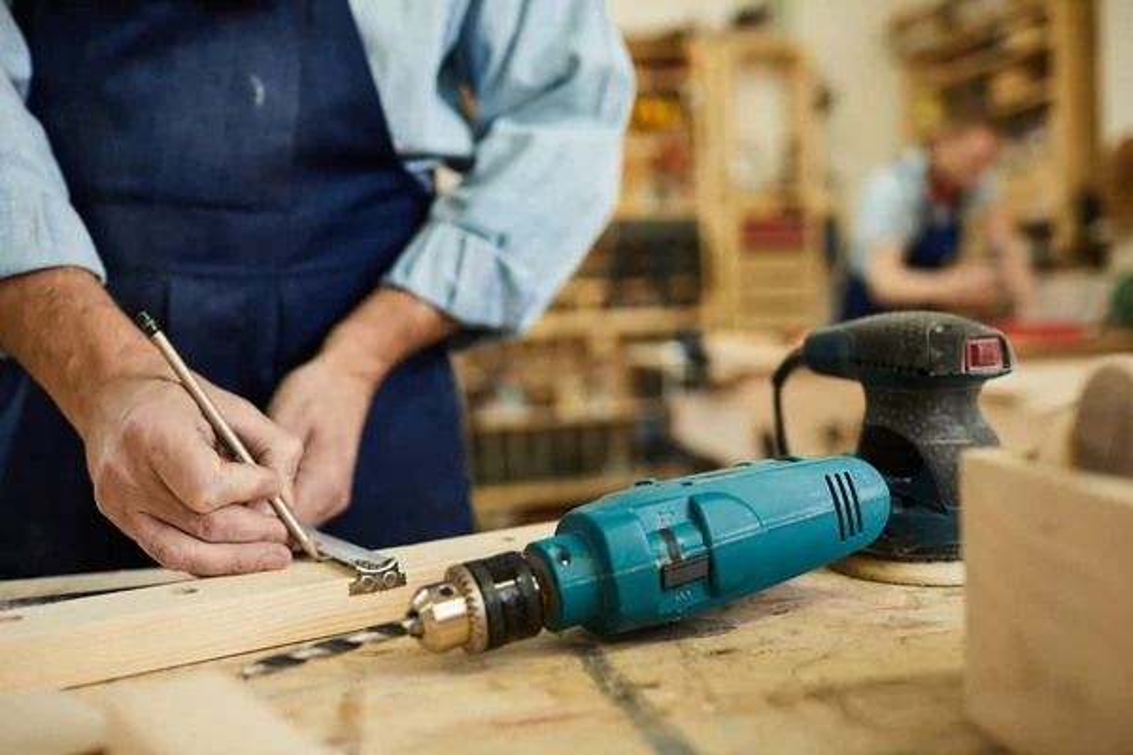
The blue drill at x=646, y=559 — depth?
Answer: Around 71.2 centimetres.
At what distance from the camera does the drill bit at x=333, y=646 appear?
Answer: Somewhere near 70.2 centimetres.
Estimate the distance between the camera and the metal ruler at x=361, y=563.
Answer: About 79.4 centimetres.
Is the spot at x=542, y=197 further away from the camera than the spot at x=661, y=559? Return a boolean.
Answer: true
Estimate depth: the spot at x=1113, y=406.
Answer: Close to 60.3 centimetres.
